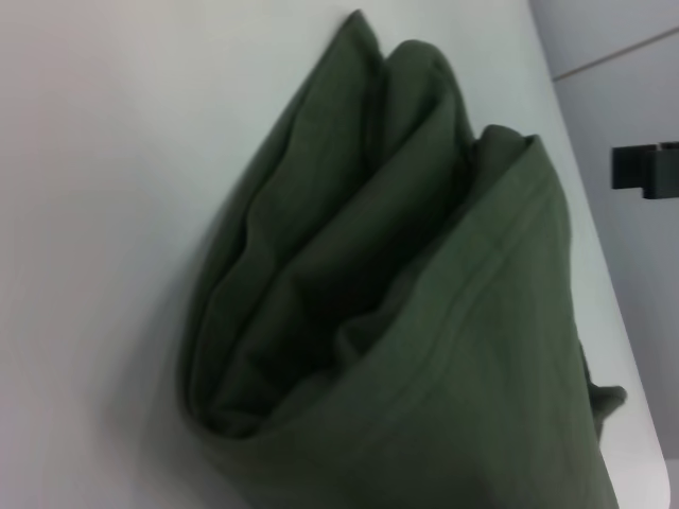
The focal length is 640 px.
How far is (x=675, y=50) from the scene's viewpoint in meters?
0.53

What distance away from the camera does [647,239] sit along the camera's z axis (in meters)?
0.58

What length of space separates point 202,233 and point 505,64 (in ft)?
1.17

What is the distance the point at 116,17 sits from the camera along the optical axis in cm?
19.6

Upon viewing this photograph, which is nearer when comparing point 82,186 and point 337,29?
point 82,186

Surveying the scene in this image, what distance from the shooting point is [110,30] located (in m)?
0.19

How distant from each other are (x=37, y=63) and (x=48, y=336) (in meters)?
0.07

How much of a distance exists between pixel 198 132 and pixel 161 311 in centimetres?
6.4

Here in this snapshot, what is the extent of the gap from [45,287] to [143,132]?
0.194ft

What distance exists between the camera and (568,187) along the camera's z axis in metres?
0.54

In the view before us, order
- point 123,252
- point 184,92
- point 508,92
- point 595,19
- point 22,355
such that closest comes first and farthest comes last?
point 22,355, point 123,252, point 184,92, point 508,92, point 595,19

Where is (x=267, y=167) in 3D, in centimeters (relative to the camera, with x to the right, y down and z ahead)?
(-2.4, -3.3, 23.5)

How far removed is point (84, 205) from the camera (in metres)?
0.17

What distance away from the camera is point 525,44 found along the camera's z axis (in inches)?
21.29

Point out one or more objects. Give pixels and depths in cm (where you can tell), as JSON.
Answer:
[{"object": "navy green shirt", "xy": [424, 351]}, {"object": "white tabletop", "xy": [96, 211], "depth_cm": 17.4}]

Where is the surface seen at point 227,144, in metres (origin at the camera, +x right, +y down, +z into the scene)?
(-0.036, -0.039, 0.221)

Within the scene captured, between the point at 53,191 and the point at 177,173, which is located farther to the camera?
the point at 177,173

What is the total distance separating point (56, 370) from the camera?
155 millimetres
